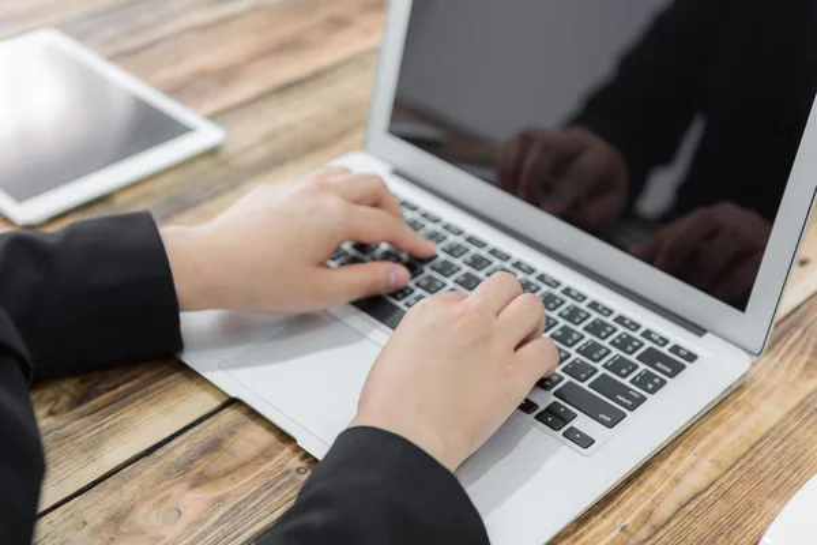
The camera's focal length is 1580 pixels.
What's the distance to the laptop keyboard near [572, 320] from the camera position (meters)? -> around 1.062m
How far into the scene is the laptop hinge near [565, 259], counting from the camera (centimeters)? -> around 112.8cm
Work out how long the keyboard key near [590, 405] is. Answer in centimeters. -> around 4.4cm
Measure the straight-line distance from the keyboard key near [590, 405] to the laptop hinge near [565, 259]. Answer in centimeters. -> around 16.6cm
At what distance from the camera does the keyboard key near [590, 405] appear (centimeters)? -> around 99.1cm
